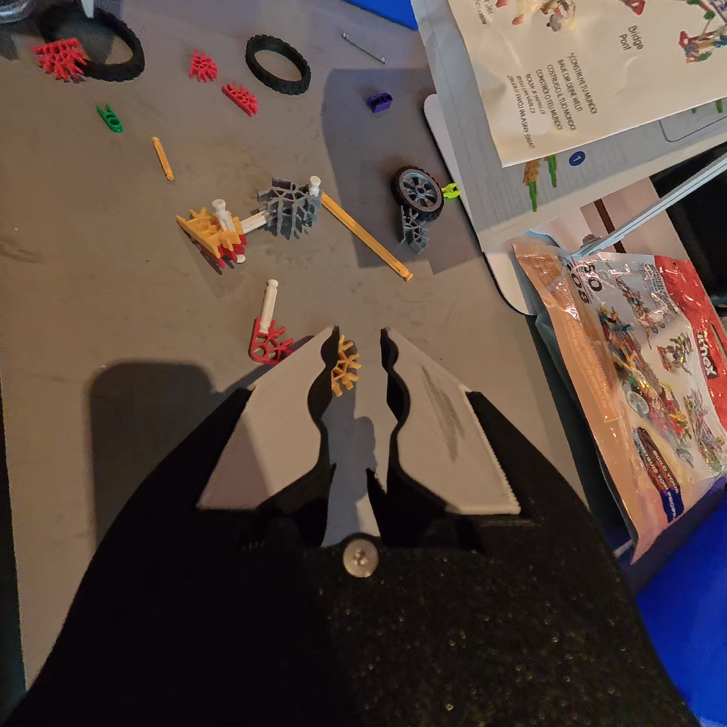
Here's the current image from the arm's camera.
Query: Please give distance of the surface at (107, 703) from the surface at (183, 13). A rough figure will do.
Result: 0.33 meters
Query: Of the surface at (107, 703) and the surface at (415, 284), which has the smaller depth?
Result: the surface at (107, 703)
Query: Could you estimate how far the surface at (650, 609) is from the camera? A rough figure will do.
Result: 0.20 meters
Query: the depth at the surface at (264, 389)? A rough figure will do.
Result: 0.10 meters
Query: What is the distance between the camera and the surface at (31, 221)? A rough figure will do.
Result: 0.14 meters
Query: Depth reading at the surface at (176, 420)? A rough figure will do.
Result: 0.14 meters
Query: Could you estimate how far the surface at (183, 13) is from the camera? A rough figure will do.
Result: 0.20 meters
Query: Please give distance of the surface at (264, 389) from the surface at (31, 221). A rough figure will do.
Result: 0.15 meters
